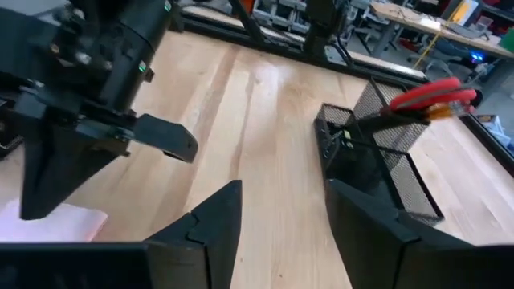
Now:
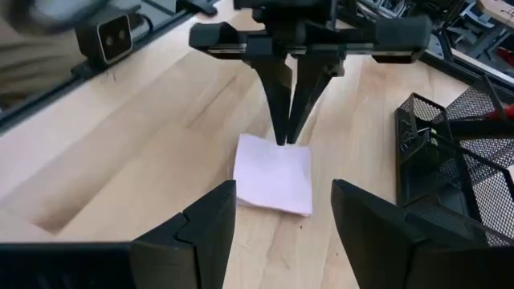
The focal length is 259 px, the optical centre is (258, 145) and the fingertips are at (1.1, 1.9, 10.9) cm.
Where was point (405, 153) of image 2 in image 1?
[327, 160]
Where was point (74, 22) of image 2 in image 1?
out of view
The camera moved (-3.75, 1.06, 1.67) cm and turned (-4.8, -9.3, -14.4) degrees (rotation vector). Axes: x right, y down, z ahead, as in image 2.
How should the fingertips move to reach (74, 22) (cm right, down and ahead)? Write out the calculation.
In image 1: out of view, so can't triangulate
Estimated depth ≈ 24.1 cm
Right of the camera ≈ -17.4 cm
Down from the camera ≈ -11.6 cm
Offset = (right, down, depth) − fingertips = (-17.4, -11.6, 24.1) − (1.1, 1.9, 10.9) = (-18.5, -13.5, 13.2) cm
Between the fingers? no
